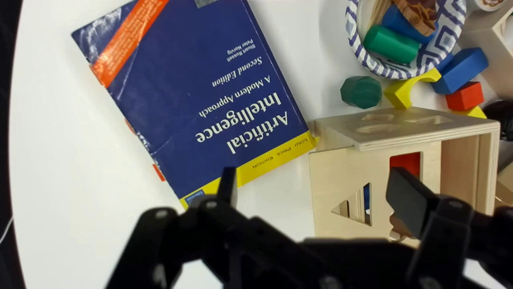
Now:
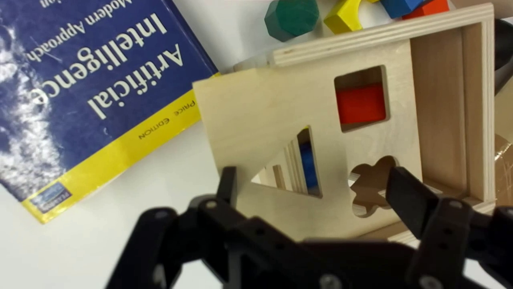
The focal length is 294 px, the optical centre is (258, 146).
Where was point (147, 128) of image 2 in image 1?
[258, 161]
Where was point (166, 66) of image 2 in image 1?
[277, 124]
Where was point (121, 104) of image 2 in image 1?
[245, 145]
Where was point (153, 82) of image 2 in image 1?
[267, 134]
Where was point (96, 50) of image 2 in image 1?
[237, 112]
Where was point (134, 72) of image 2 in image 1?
[256, 127]
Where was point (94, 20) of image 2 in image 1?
[240, 94]
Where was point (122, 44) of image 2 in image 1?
[253, 109]
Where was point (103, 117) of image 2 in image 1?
[234, 152]
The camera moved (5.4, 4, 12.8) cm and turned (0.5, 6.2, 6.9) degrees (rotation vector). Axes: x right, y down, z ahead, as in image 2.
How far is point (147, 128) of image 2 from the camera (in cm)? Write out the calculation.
Match in image 1: (258, 161)
Lens distortion: small
Corrected for the turn = (258, 161) rotated by (-0.5, -6.2, -6.9) degrees = (228, 165)
Shift in x = 228 - 147 = 81 px
Pixels from centre = 228 - 258 = -30 px
Depth = (focal length × move right - pixels from centre × move ahead) / shift = (294 × 5.4 - (-30) × 12.8) / 81 = (1587.6 - (-384)) / 81 = 1971.6 / 81 = 24.3 cm
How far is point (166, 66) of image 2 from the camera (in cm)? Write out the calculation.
Match in image 1: (277, 124)
Lens distortion: small
Corrected for the turn = (277, 124) rotated by (-0.5, -6.2, -6.9) degrees = (243, 126)
Shift in x = 243 - 166 = 77 px
Pixels from centre = 243 - 258 = -15 px
Depth = (focal length × move right - pixels from centre × move ahead) / shift = (294 × 5.4 - (-15) × 12.8) / 77 = (1587.6 - (-192)) / 77 = 1779.6 / 77 = 23.1 cm
